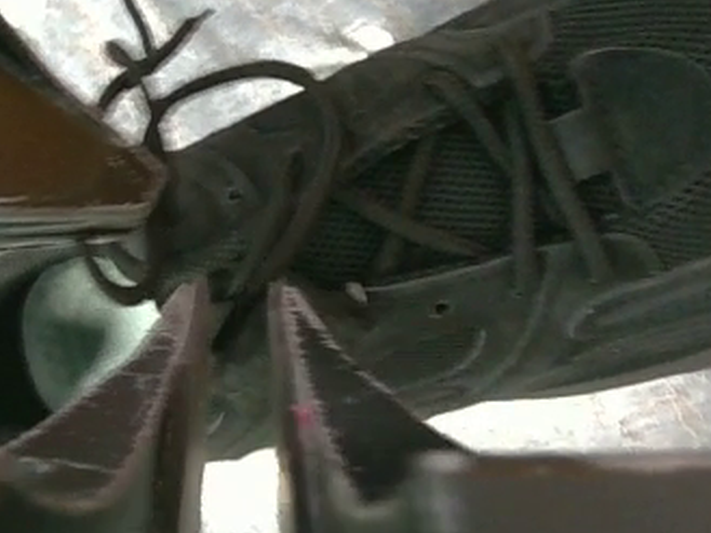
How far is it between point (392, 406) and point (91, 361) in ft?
0.61

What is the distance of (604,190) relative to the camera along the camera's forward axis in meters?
0.16

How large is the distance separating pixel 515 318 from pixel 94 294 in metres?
0.14

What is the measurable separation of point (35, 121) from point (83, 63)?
181 millimetres

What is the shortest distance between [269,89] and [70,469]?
0.21 meters

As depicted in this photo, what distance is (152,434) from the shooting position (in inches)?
3.34

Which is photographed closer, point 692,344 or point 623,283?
point 623,283

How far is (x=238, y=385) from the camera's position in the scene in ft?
0.58

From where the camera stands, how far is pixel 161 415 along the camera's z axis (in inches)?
3.54

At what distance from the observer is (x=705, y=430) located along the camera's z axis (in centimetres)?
23.7

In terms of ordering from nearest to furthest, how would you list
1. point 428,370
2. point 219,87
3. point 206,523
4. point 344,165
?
point 344,165 → point 428,370 → point 219,87 → point 206,523

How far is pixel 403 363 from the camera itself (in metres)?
0.18

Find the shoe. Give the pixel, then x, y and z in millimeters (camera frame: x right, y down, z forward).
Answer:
(688, 102), at (58, -29, 154)

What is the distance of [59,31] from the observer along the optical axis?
0.31m

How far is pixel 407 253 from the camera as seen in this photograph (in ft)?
0.55

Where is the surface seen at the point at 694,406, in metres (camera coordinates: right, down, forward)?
(0.088, 0.036, 0.237)

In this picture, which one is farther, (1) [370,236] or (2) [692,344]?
(2) [692,344]

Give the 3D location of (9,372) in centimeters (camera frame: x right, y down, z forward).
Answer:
(-10.6, 3.3, 25.3)
